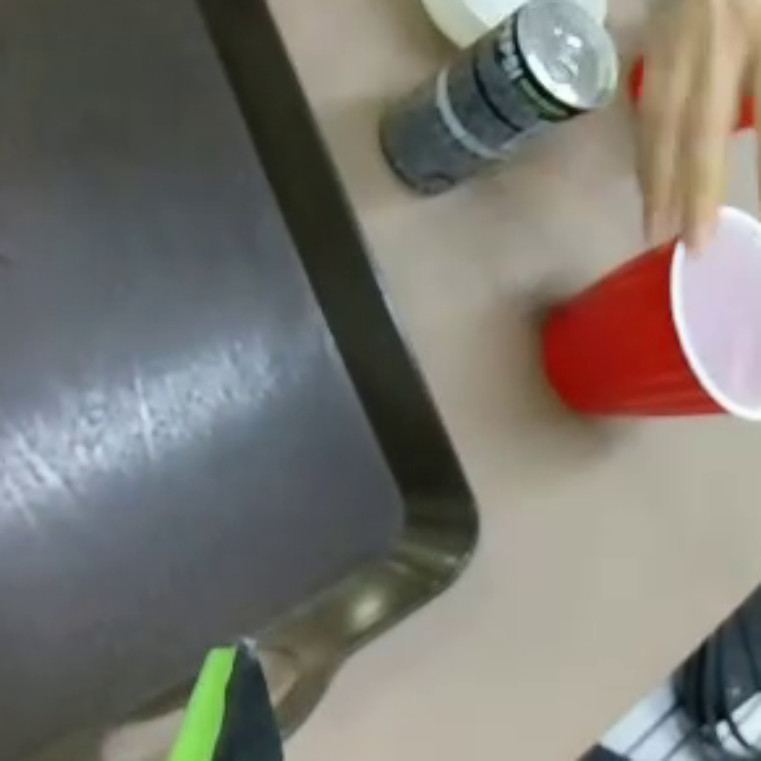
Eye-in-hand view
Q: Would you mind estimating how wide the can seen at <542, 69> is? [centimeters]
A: 4.5 cm.
